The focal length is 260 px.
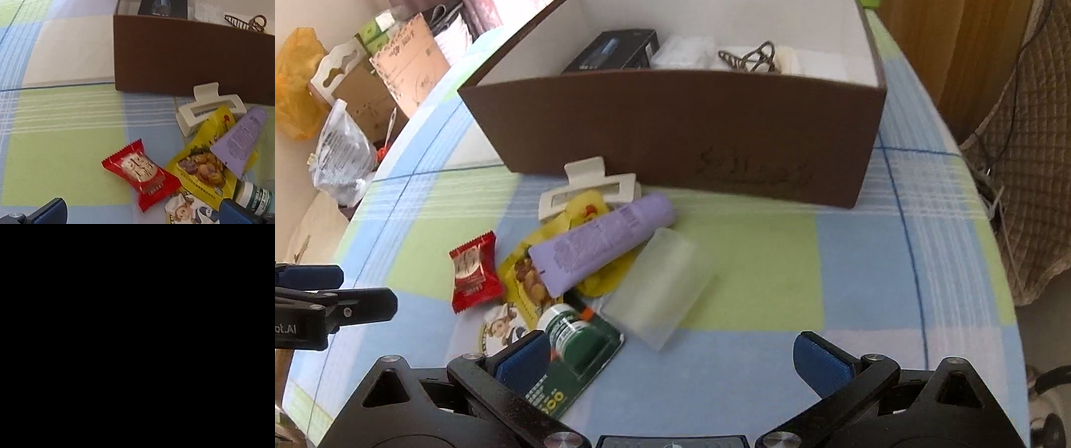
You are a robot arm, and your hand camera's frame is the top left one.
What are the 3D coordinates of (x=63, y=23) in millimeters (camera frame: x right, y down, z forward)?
(-138, -168, 452)

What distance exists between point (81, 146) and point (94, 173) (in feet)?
0.129

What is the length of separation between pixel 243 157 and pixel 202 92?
0.327 feet

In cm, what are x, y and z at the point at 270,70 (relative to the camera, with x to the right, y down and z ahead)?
(16.7, -5.6, 29.4)

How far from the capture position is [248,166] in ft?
0.933

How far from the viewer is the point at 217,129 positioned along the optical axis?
29.2 centimetres

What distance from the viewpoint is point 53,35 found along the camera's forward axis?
1.408 feet

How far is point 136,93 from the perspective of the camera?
0.354m

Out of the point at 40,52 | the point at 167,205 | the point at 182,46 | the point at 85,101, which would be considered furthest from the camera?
the point at 40,52

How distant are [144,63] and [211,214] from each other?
0.619 feet

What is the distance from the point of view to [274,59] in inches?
10.95

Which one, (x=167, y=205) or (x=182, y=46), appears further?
(x=182, y=46)

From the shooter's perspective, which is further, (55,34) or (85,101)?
(55,34)

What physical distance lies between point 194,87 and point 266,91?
0.108 meters

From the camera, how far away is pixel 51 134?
0.310 m

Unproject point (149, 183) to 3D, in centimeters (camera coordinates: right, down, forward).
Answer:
(1.2, 7.0, 24.8)

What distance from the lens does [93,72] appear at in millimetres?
376

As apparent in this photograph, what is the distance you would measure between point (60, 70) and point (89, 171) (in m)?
0.173

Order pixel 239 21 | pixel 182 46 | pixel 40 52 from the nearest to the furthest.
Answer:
1. pixel 182 46
2. pixel 40 52
3. pixel 239 21

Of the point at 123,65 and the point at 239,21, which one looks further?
the point at 239,21

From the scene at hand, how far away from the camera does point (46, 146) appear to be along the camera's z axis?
299 millimetres

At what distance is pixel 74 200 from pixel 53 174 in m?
0.041

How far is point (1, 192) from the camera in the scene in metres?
0.259
